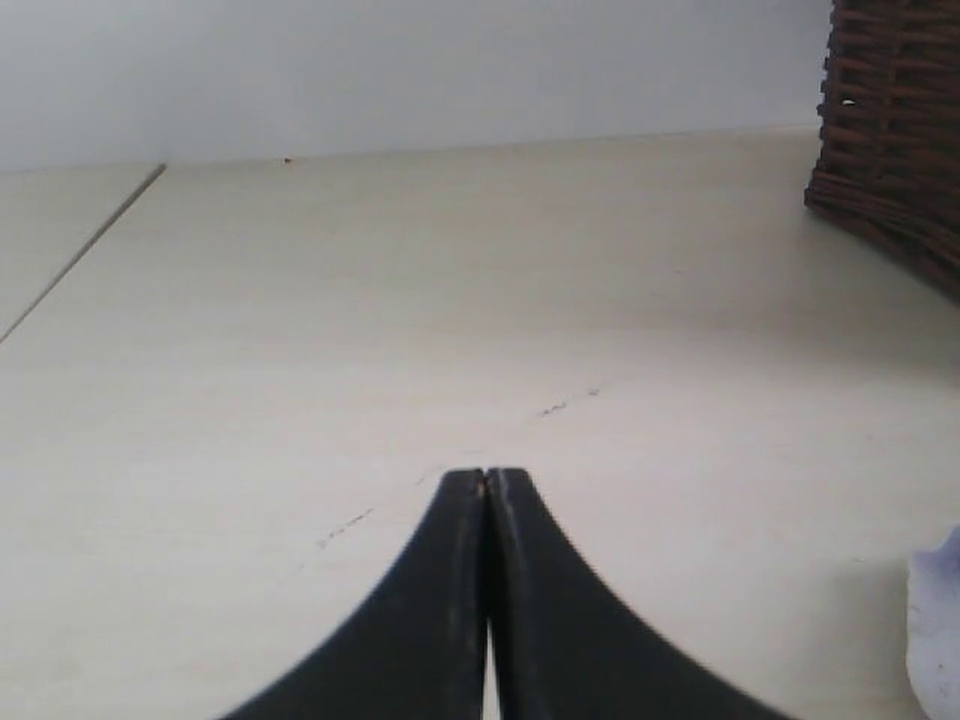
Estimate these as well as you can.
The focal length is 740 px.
> Guess how far the wicker basket located at <900, 150> is from the lens.
[A] 36.1 inches
[B] 7.7 inches
[C] 16.7 inches
C
> Guess how far the white T-shirt located at <941, 621> is from the lens.
[A] 22.3 inches
[B] 10.4 inches
B
> How should I move, left or right, to get my gripper in line with the white T-shirt located at <941, 621>?
[A] right
[B] left
A
> What planar nudge makes the fingers point straight at the wicker basket located at <900, 150>?
[A] 9.4 inches right and 0.7 inches up
[B] 9.4 inches left and 0.7 inches up
A
> Tell me whether the white T-shirt located at <941, 621> is above or below the gripper axis in the wrist view, and how far.
[A] 4.6 inches down
[B] 4.6 inches up
A
